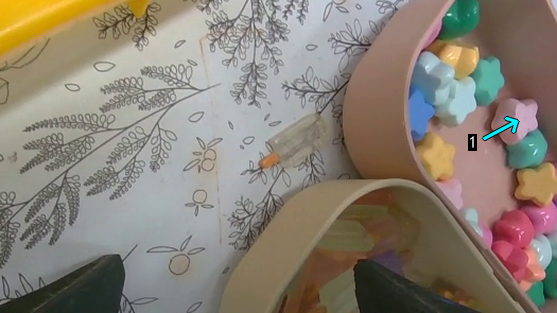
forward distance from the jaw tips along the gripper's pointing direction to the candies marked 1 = 4 inches
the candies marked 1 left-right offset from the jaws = right by 6 inches
